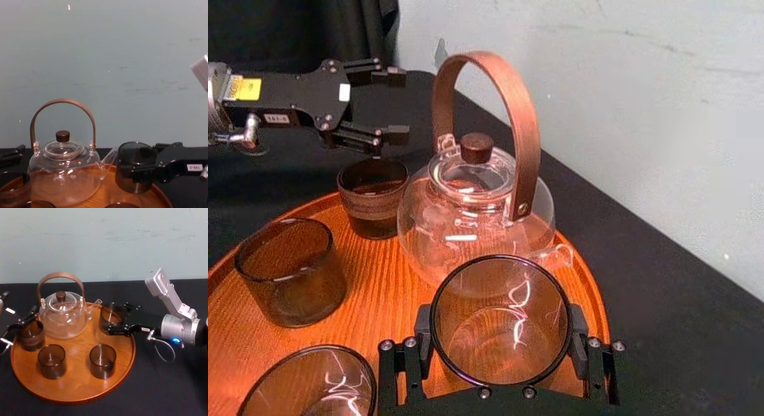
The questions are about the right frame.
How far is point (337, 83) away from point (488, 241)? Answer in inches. 8.0 in
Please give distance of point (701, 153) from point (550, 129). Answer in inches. 8.6 in
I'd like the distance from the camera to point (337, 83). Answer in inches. 12.3 in
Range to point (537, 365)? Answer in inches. 7.3 in
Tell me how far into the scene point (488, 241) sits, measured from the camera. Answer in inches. 10.3 in
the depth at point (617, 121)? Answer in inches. 15.5 in
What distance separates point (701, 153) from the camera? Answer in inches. 12.7 in
